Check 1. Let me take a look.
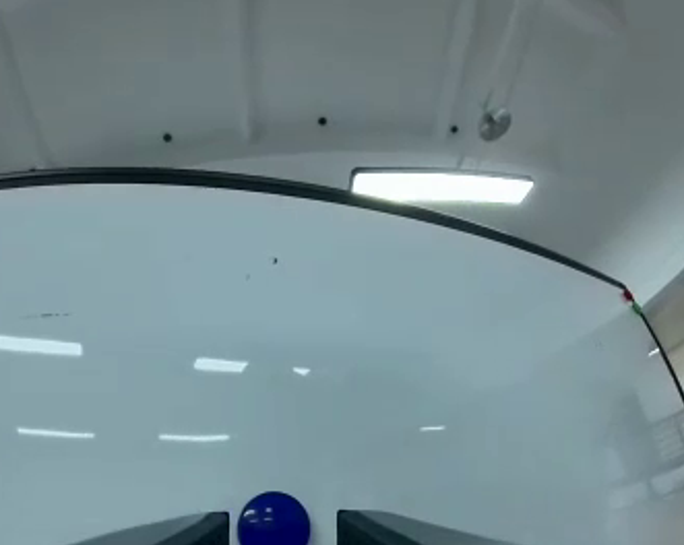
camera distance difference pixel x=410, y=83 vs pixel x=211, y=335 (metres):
2.06
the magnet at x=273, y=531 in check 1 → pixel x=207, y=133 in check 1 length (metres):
2.40
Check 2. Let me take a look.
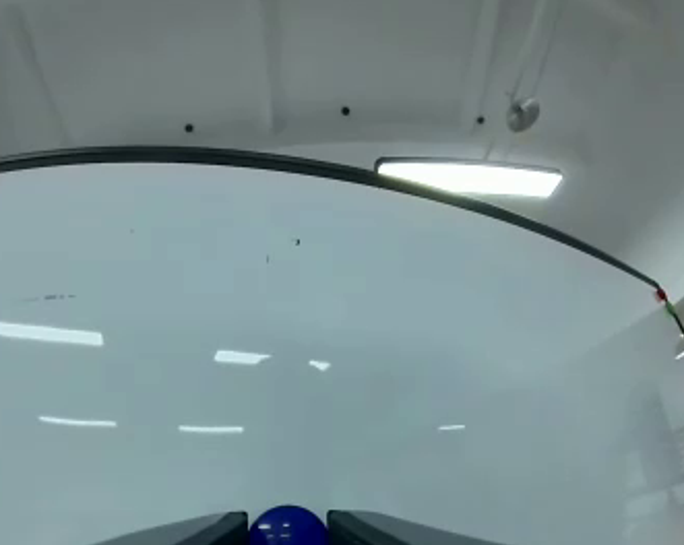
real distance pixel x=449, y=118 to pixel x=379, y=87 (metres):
0.61
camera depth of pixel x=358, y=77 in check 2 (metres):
2.07
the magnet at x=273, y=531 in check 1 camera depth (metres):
0.09
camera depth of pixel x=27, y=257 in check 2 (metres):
0.12
